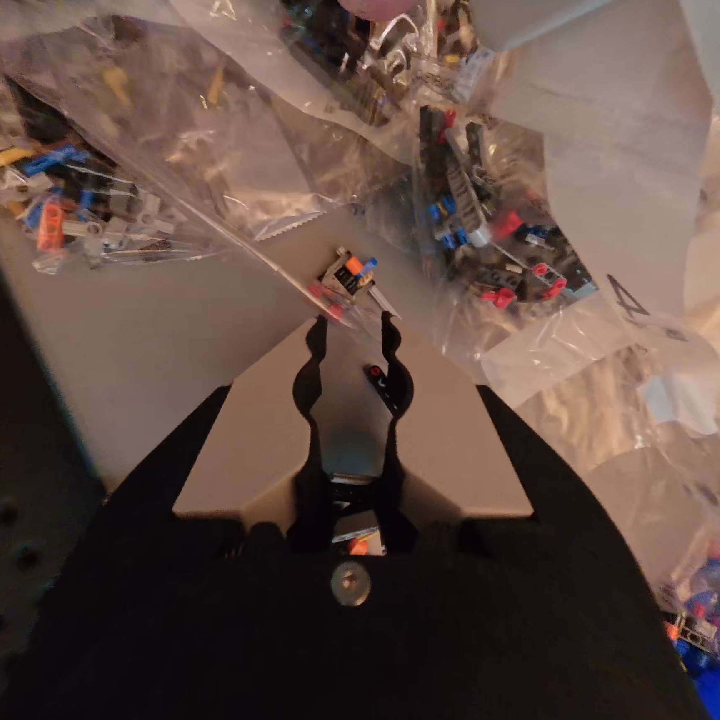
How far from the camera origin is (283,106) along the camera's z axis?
17.7 cm

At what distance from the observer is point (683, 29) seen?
70mm

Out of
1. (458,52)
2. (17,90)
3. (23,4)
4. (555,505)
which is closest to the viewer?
(555,505)

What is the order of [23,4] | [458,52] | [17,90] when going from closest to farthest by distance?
[23,4] → [17,90] → [458,52]

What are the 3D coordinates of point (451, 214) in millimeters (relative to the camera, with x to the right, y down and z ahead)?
(42, -67, 153)

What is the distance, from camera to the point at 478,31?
0.09m

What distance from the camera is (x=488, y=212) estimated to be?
0.502ft

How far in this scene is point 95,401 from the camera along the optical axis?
6.76 inches

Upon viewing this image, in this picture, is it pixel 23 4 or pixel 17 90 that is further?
pixel 17 90

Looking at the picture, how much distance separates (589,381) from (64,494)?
0.30 metres

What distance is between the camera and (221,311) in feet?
0.59

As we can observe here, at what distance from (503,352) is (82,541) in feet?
0.68

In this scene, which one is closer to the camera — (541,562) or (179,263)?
(541,562)

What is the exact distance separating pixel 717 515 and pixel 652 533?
5.6cm

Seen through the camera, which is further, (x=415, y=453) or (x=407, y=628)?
(x=415, y=453)

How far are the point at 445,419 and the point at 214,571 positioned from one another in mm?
56

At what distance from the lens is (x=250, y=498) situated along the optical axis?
6.5cm

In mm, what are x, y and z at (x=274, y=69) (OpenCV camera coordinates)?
(-45, -153, 171)

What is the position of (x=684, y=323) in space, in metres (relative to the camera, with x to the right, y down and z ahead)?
(0.097, -0.011, 0.102)

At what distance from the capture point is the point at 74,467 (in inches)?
6.37

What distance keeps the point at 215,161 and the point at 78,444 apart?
0.16 m

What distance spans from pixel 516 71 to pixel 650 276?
0.236 feet

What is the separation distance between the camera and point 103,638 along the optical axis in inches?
1.74
